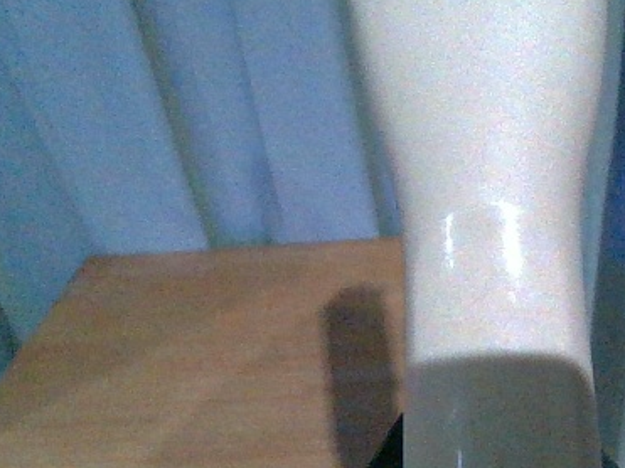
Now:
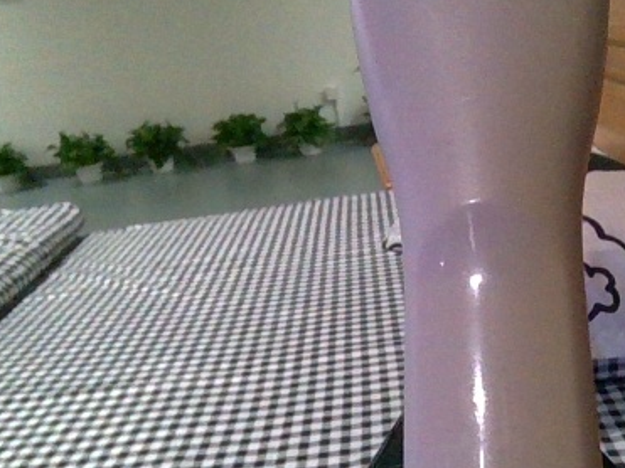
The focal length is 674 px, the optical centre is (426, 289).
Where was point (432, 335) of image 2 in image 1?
moved
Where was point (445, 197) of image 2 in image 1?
moved
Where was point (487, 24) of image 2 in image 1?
moved
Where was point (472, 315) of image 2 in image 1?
moved
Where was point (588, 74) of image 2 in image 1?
moved
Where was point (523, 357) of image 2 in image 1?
moved
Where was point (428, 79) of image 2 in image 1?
moved
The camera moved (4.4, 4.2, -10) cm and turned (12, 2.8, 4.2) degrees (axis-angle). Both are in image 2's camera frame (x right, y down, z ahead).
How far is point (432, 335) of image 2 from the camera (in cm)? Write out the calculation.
Match in image 1: it moved, so can't triangulate
Depth by eye ≈ 8.2 cm
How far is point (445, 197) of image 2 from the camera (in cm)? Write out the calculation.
Match in image 1: it moved, so can't triangulate
Depth by eye ≈ 8.8 cm
